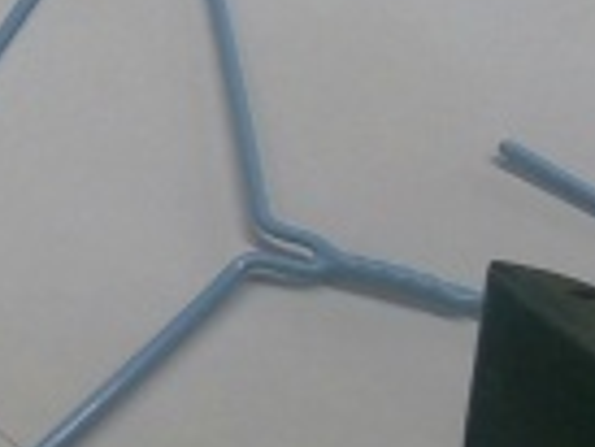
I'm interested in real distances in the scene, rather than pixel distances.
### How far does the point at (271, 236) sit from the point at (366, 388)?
About 0.049m apart.

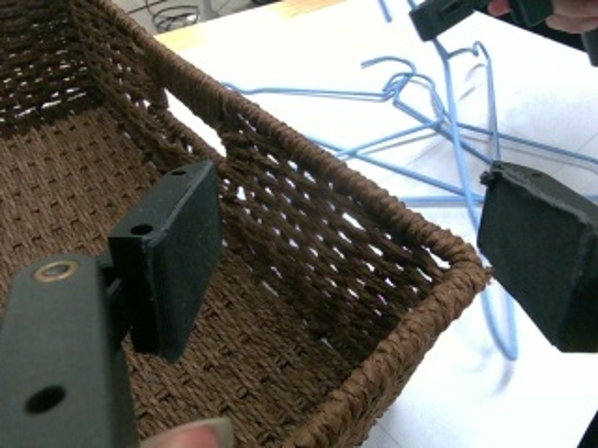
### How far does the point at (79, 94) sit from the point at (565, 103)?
About 0.491m apart.

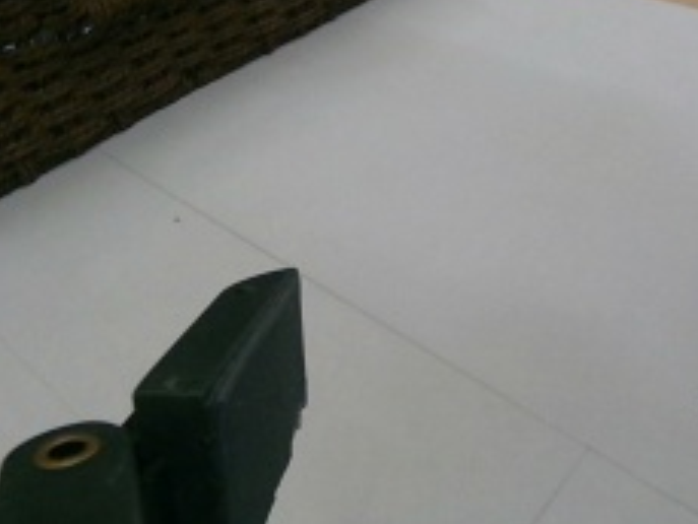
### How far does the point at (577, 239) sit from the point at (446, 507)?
About 0.124m apart.

